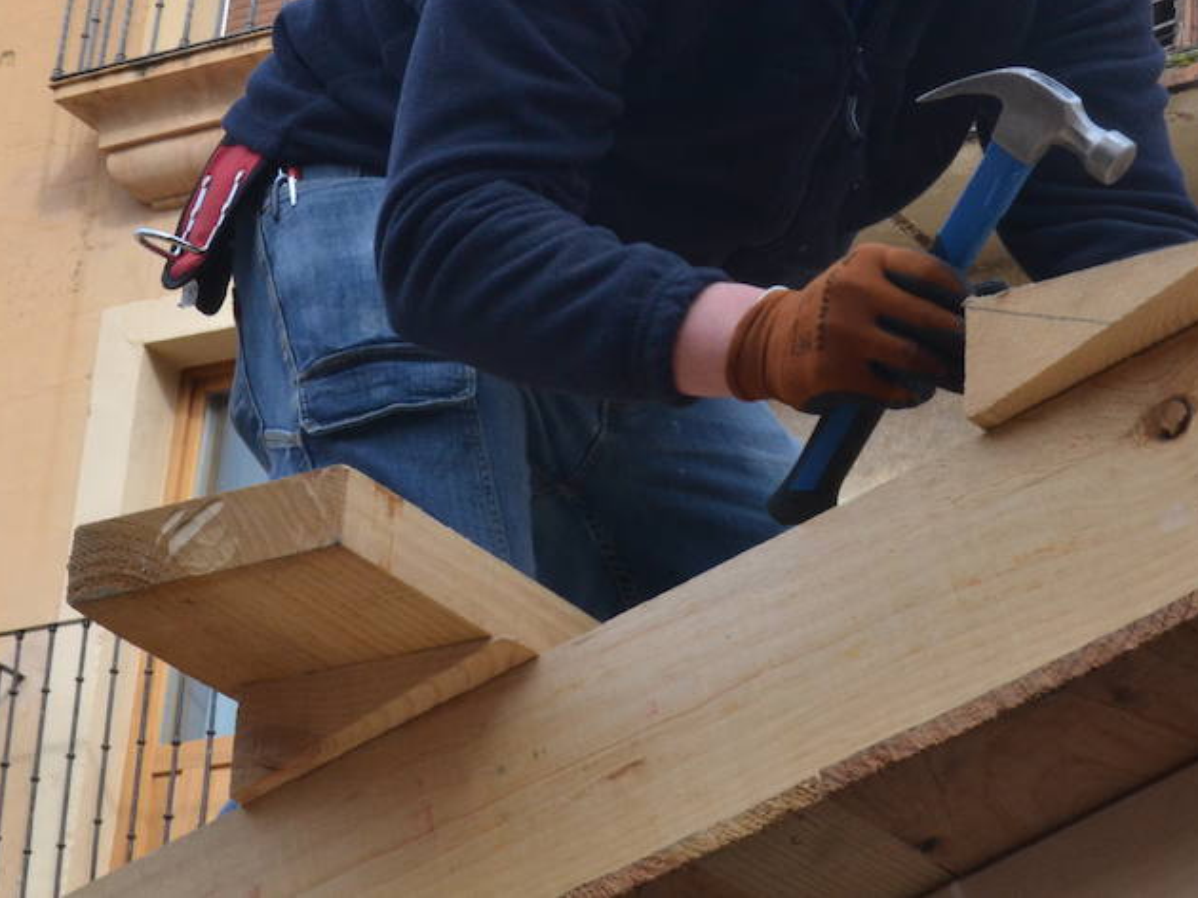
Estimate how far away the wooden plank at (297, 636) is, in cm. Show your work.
Edge pixels: (233, 800), (587, 616)
True size ≈ 30.0 cm
Size in pixels = √((587 - 233)² + (800 - 616)²) = 399 px
Focal length ≈ 3530 px
Distance = focal length · true size / size in pixels = 3530 · 30.0 / 399 = 265.4 cm
